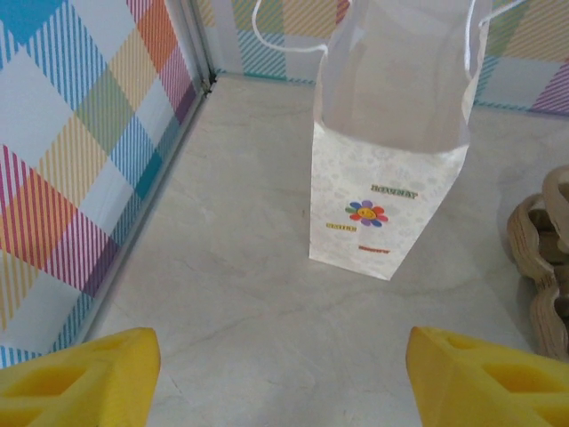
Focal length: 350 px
> What is the projected distance from the fingertips to the white paper bag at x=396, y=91 along the approach direction? Reply in plain English.
Something like 41.7 cm.
> How far left/right must the TCP travel to sit in line with the white paper bag? Reply in plain English.
15.5 cm right, approximately.
> How big a vertical shift, in the gripper's frame, aims the gripper at the white paper bag? Reply in plain English.
Go 1.7 cm up.
